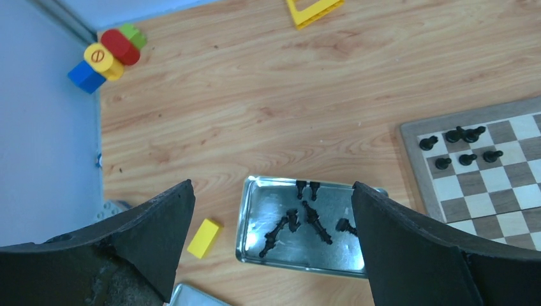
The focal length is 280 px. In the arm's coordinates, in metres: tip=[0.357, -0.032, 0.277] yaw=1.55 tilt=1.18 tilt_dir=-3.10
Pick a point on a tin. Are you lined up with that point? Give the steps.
Tin: at (256, 204)
Going straight down, the gripper lands at: (298, 218)
Gap right in the image ≈ -0.061 m
Gap up in the image ≈ 0.020 m
Image right, in the arm's axes = (cos(yaw), sin(yaw)) = (cos(1.55), sin(1.55)) = (0.021, 1.000)
Image up, in the arm's axes = (-sin(yaw), cos(yaw)) = (-1.000, 0.021)
Move = gap right · image right + gap up · image up = -0.061 · (0.021, 1.000) + 0.020 · (-1.000, 0.021) = (-0.021, -0.061) m
Goal = tip + move = (0.357, -0.032) + (-0.021, -0.061) = (0.336, -0.093) m
Distance to move = √((-0.021)² + (-0.061)²) = 0.065 m
Lined up (within 0.02 m)? 0.065 ≥ 0.02, so no
